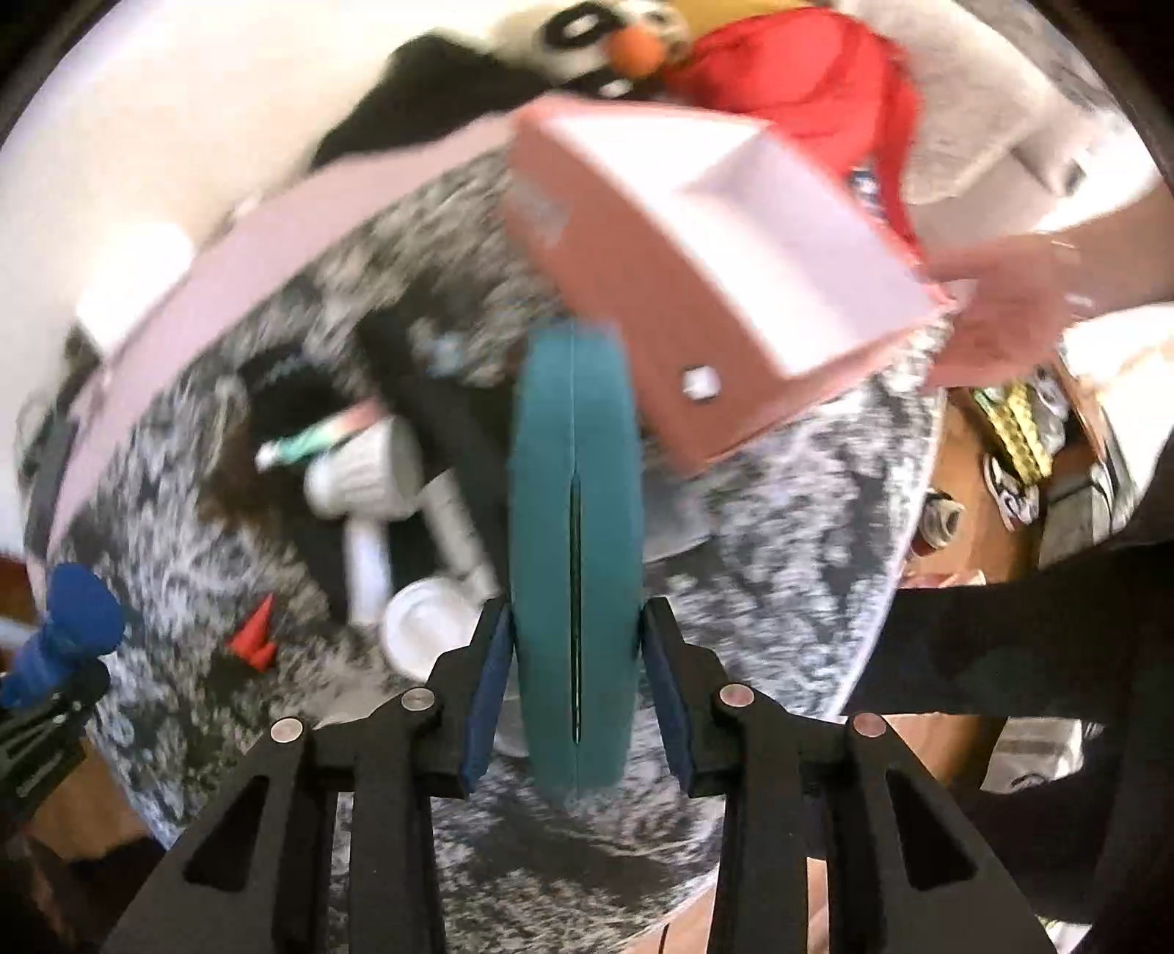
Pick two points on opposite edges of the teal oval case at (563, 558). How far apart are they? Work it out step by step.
True size ≈ 2.4 cm
Opposite edges: (510, 558), (641, 558)
Apparent size = 641 - 510 = 131 px
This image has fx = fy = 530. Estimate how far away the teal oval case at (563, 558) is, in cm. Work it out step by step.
Depth = focal length · true size / apparent size = 530 · 2.4 / 131 = 9.7 cm
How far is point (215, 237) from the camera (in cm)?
32.9
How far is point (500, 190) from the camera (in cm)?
38.5
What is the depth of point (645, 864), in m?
0.273
